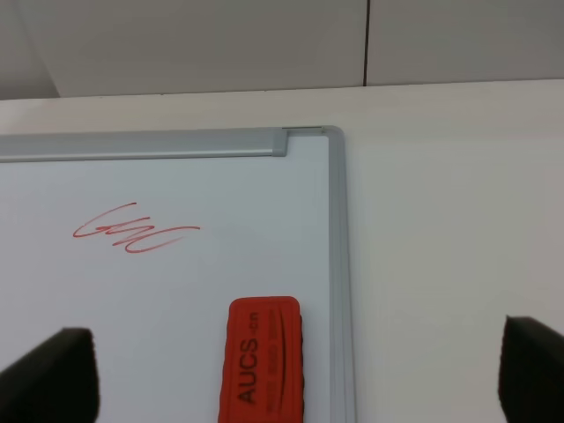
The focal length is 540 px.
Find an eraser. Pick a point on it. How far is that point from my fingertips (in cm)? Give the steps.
Where the fingertips would meet: at (295, 345), depth ≈ 12.0 cm
Eraser: at (259, 361), depth ≈ 37.6 cm
Forward = object depth − fingertip depth = 37.6 − 12.0 = 25.6 cm
Right of the fingertips ≈ -2.0 cm
Down from the fingertips ≈ 7.4 cm
Straight-line distance = √(forward² + right² + down²) = √(25.6² + (-2.0)² + 7.4²) = 26.7 cm
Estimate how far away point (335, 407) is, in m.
0.37
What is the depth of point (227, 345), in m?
0.39
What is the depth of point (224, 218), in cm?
50.6
